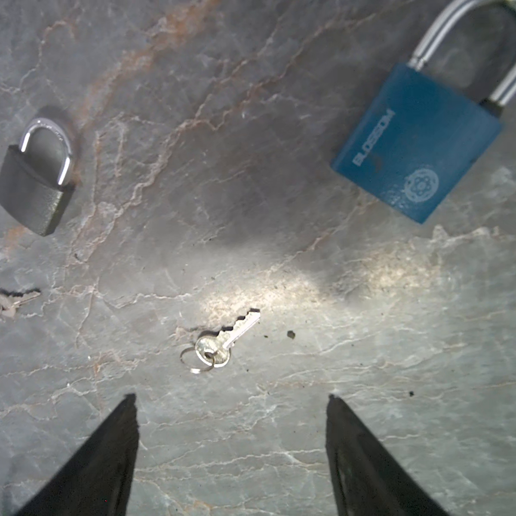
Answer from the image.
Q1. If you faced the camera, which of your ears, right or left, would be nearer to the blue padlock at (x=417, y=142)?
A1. left

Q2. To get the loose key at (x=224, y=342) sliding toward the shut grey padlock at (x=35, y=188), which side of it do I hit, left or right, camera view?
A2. right

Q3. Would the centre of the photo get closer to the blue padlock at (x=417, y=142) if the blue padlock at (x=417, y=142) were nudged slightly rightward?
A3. no

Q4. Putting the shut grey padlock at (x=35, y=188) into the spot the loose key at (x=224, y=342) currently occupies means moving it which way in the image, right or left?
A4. right

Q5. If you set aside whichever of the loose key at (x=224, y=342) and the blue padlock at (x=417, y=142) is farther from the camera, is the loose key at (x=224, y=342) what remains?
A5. no

